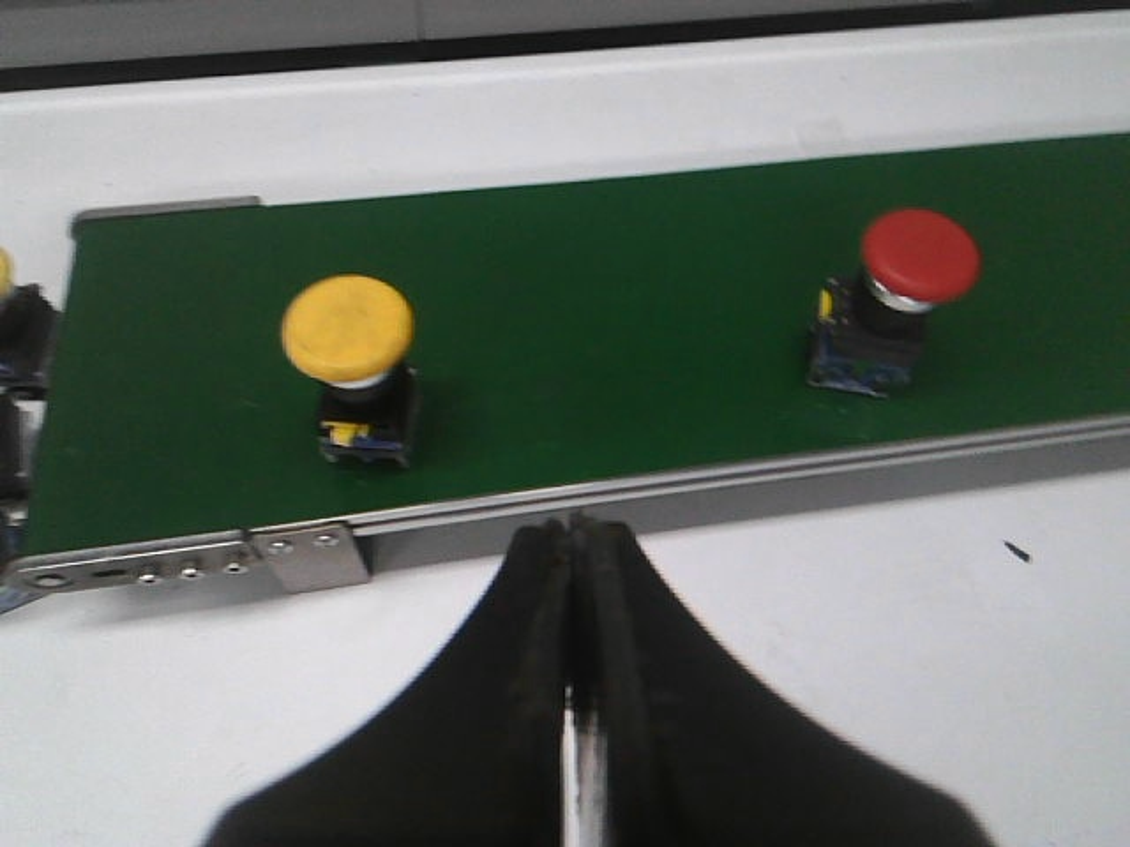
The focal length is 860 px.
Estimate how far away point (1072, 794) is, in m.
0.34
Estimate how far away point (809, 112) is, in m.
0.52
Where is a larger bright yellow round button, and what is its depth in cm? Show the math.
Location: (346, 327)
Endpoints: (281, 329), (412, 329)
Apparent size = 412 − 281 = 131 px
True size ≈ 4.1 cm
Distance from the camera = focal length × true size / apparent size = 860 × 4.1 / 131 = 26.9 cm
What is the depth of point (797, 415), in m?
0.34
